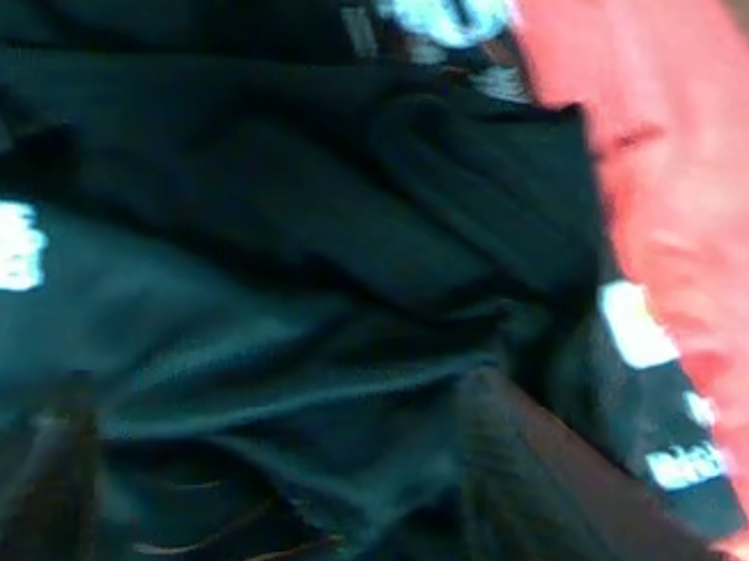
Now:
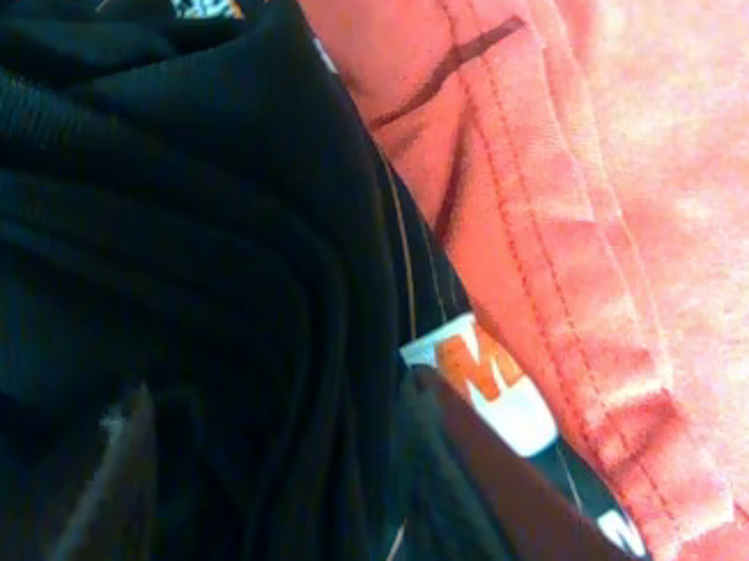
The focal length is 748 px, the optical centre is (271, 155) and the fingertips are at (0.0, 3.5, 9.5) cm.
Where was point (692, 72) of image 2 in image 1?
[748, 174]
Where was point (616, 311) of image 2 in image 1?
[697, 300]
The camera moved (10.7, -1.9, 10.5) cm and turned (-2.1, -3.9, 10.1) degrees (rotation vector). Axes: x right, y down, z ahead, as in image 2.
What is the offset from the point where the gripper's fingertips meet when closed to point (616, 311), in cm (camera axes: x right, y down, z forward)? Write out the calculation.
Match in image 1: (697, 300)
Lens distortion: small
Without the rotation = (697, 300) rotated by (2.1, 3.9, -10.1) degrees = (782, 193)
Parallax in x = 782 - 616 = 166 px
Pixels from centre = 782 - 271 = 511 px
Depth = (focal length * move right - pixels from centre * move ahead) / parallax = (748 * 10.7 - 511 * 10.5) / 166 = (8003.6 - 5365.5) / 166 = 2638.1 / 166 = 15.9 cm
Right of the camera = (x - centre x) * depth / focal length = (616 - 271) * 15.9 / 748 = 7.3 cm
Down from the camera = (y - centre y) * depth / focal length = (311 - 155) * 15.9 / 748 = 3.3 cm
Offset = (right, down, depth) - fingertips = (7.3, 3.3, 15.9) - (0.0, 3.5, 9.5) = (7.3, -0.2, 6.4) cm
Between the fingers? no
